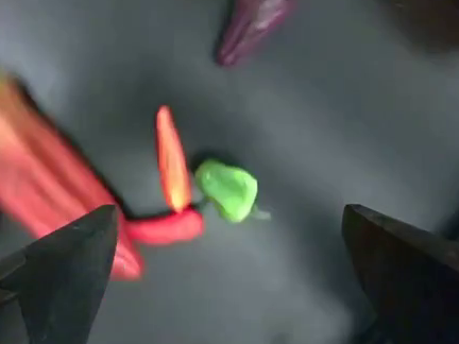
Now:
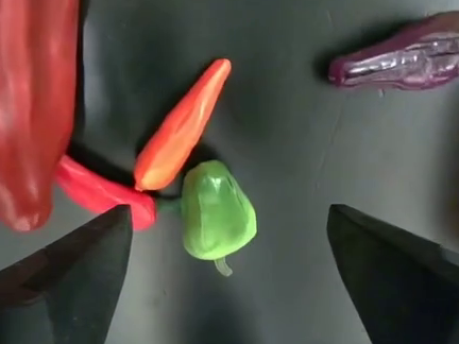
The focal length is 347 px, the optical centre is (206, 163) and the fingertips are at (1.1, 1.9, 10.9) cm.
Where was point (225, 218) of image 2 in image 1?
[230, 189]
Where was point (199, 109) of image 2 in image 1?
[169, 146]
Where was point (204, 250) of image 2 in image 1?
[234, 215]
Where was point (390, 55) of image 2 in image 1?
[239, 24]
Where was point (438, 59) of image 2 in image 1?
[268, 1]
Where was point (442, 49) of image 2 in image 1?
out of view
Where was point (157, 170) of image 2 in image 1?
[176, 193]
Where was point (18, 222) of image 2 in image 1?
[133, 272]
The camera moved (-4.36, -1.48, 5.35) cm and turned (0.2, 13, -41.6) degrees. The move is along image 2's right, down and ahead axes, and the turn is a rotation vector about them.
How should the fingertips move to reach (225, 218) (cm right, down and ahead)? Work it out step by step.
Match in image 1: (230, 189)
Lens distortion: small
With the camera's turn undone = (230, 189) rotated by (-0.2, -13, 41.6) degrees = (133, 172)
Shift in x = 133 - 225 = -92 px
Pixels from centre = 133 - 206 = -73 px
Depth = (focal length × move right - pixels from centre × move ahead) / shift = (347 × (-4.36) - (-73) × 5.35) / (-92) = (-1512.92 - (-390.55)) / (-92) = -1122.37 / (-92) = 12.2 cm
Right of the camera = (x - centre x) × depth / focal length = (225 - 206) × 12.2 / 347 = 0.7 cm
Down from the camera = (y - centre y) × depth / focal length = (218 - 163) × 12.2 / 347 = 1.9 cm
From the fingertips = (right, down, depth) - fingertips = (0.7, 1.9, 12.2) - (1.1, 1.9, 10.9) = (-0.4, 0.0, 1.3) cm
Is that point where the fingertips would close? maybe
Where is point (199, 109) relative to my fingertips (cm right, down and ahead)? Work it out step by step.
Match in image 1: (169, 146)
Lens distortion: small
With the camera's turn undone = (169, 146) rotated by (-0.2, -13, 41.6) degrees = (115, 97)
Shift in x = 115 - 199 = -84 px
Pixels from centre = 115 - 206 = -91 px
Depth = (focal length × move right - pixels from centre × move ahead) / shift = (347 × (-4.36) - (-91) × 5.35) / (-84) = (-1512.92 - (-486.85)) / (-84) = -1026.07 / (-84) = 12.2 cm
Right of the camera = (x - centre x) × depth / focal length = (199 - 206) × 12.2 / 347 = -0.2 cm
Down from the camera = (y - centre y) × depth / focal length = (109 - 163) × 12.2 / 347 = -1.9 cm
From the fingertips = (right, down, depth) - fingertips = (-0.2, -1.9, 12.2) - (1.1, 1.9, 10.9) = (-1.3, -3.8, 1.3) cm
Is that point where the fingertips would close? no
